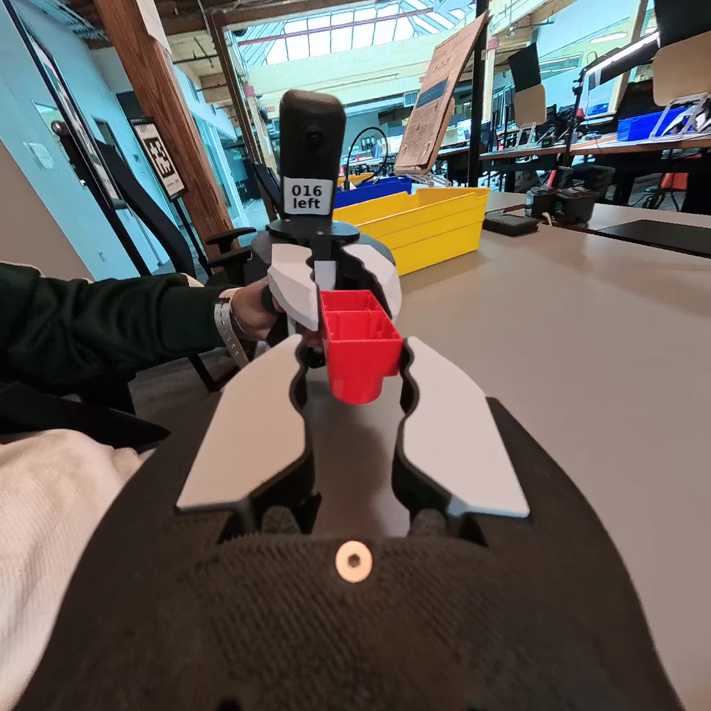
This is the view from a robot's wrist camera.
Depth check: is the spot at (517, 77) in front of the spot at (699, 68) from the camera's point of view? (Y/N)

N

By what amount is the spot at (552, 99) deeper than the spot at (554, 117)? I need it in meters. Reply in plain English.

The camera's distance to the spot at (552, 99) is greater than its distance to the spot at (554, 117) by 2.47 m.

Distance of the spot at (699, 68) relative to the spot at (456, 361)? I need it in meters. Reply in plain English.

The spot at (456, 361) and the spot at (699, 68) sit about 2.06 m from each other.

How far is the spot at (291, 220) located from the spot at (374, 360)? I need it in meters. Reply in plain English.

Measured point to point, the spot at (291, 220) and the spot at (374, 360) are 0.18 m apart.

